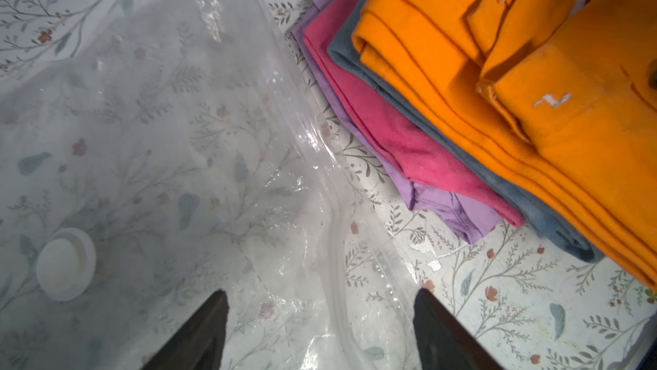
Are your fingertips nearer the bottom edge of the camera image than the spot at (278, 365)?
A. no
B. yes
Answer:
A.
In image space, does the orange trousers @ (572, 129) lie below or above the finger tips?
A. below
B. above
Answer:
B.
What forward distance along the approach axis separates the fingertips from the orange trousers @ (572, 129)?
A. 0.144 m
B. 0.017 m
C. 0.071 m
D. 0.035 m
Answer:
C.
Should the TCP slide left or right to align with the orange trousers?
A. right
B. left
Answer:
A.
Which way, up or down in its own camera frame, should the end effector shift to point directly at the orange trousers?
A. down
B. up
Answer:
B.
